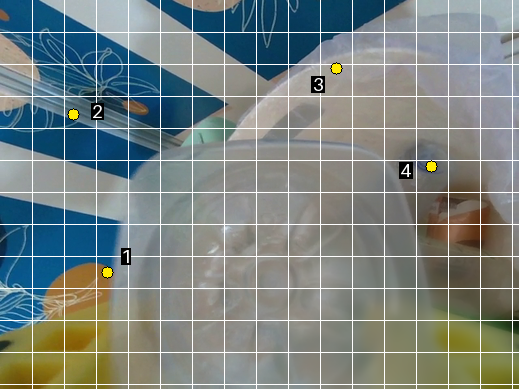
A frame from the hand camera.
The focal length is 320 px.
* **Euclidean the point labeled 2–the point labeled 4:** 29.1 inches
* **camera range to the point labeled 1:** 29.1 inches
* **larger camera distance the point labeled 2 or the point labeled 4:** the point labeled 2
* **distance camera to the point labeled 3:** 8.6 inches
